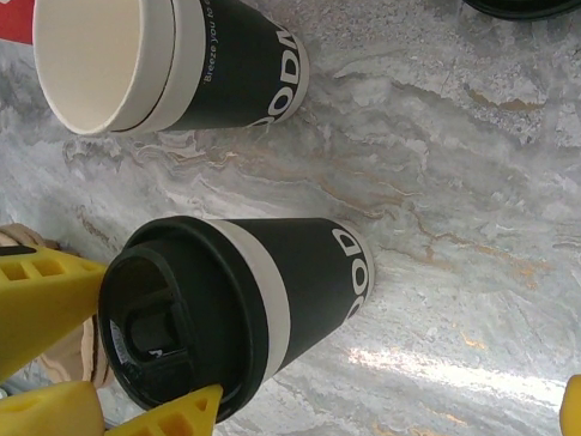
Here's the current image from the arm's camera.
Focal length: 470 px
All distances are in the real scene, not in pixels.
est. distance point column 538, row 413 to point column 252, row 176 ... 22.5 centimetres
point column 478, row 143 depth estimate ... 23.0 centimetres
farther one between point column 252, row 176 and point column 243, row 7 ... point column 252, row 176
range to point column 538, row 413 ... 22.3 centimetres
point column 126, row 123 distance to camera ... 21.4 centimetres
